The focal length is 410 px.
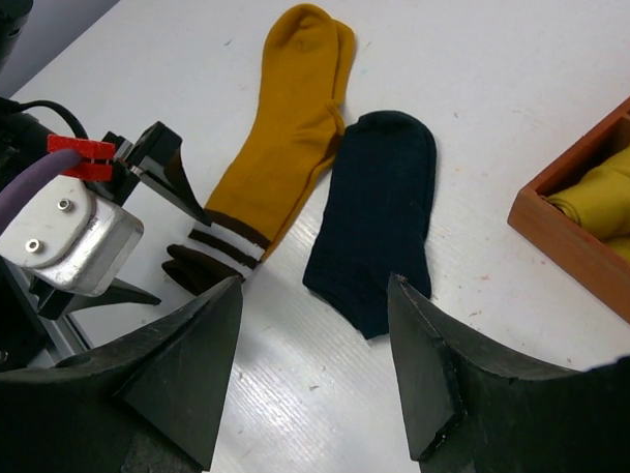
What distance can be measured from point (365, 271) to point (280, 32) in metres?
0.28

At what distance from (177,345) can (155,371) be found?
0.43 inches

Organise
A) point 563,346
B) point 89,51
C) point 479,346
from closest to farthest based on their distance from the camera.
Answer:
point 479,346 < point 563,346 < point 89,51

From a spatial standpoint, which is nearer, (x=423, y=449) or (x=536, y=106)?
(x=423, y=449)

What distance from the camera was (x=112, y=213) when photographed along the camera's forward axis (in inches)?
6.89

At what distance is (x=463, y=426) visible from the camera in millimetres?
63

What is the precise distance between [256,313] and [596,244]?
0.24 m

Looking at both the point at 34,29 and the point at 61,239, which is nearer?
the point at 61,239

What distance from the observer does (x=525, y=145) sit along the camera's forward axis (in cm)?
32.0

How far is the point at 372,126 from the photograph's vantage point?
34.6 centimetres

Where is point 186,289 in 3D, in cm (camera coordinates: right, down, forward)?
(-10.9, 4.5, 34.8)

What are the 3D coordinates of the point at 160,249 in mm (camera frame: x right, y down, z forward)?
(-141, 12, 375)

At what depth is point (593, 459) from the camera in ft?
0.12

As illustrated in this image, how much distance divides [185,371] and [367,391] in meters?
0.21

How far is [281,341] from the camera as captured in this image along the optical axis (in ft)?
1.01

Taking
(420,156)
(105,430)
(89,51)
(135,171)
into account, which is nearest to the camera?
(105,430)

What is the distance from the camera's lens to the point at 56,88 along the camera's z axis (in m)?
0.52

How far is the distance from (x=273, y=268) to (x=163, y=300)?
10.1 cm

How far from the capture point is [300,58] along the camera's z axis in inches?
16.53

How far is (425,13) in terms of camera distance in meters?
0.41

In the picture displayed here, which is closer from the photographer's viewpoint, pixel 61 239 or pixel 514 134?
pixel 61 239

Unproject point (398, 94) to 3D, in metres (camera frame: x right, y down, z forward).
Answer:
(0.078, -0.131, 0.374)

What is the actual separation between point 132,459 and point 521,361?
72mm
